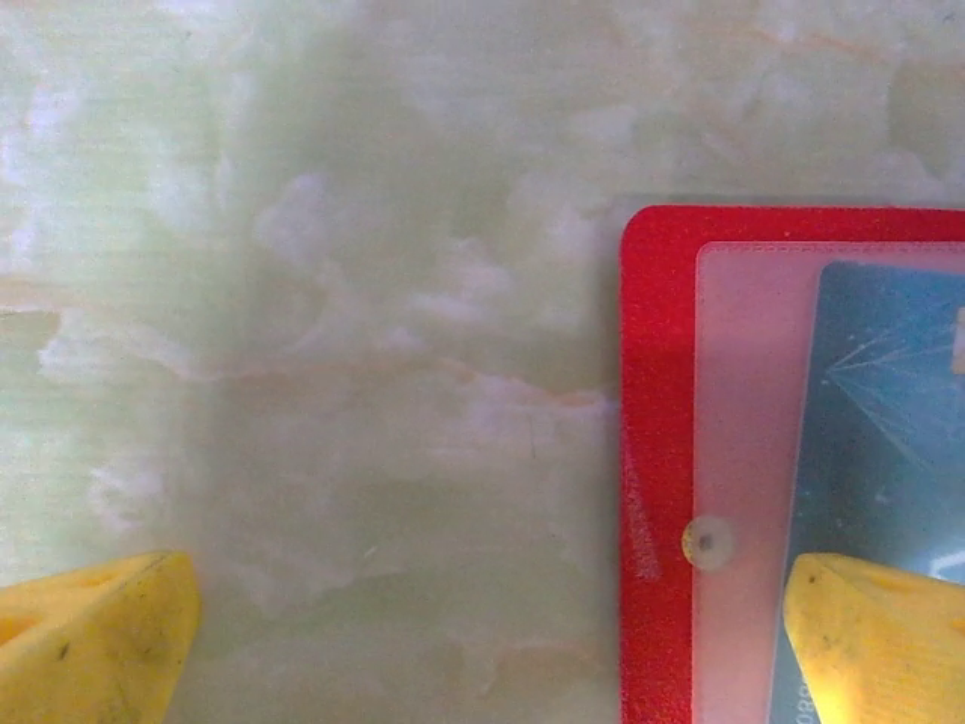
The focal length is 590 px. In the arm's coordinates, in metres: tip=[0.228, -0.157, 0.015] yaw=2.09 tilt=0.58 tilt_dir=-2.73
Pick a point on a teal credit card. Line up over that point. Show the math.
Teal credit card: pixel (879, 490)
Going straight down, the gripper lands at: (487, 541)
Offset right in the image ≈ 0.065 m
Offset up in the image ≈ 0.009 m
Image right, in the arm's axes = (cos(yaw), sin(yaw)) = (cos(2.09), sin(2.09)) = (-0.496, 0.868)
Image up, in the arm's axes = (-sin(yaw), cos(yaw)) = (-0.868, -0.496)
Move = offset right * image right + offset up * image up = 0.065 * (-0.496, 0.868) + 0.009 * (-0.868, -0.496) = (-0.040, 0.052) m
Goal = tip + move = (0.228, -0.157) + (-0.040, 0.052) = (0.188, -0.105) m
Length of the move = sqrt((-0.040)^2 + 0.052^2) = 0.066 m
Lined up to begin with (within 0.02 m)? 0.066 >= 0.02, so no
